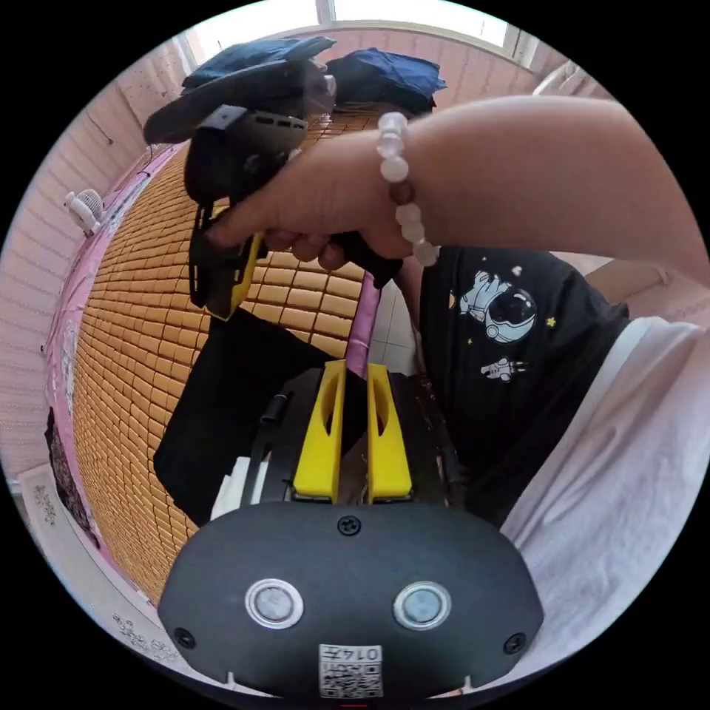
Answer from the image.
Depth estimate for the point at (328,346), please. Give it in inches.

Around 9.0 inches

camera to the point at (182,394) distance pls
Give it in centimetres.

Around 21.6 centimetres

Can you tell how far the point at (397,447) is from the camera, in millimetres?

Around 73 millimetres

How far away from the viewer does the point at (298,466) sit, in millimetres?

Around 65 millimetres

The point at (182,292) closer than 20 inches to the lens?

Yes

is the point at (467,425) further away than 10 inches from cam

No

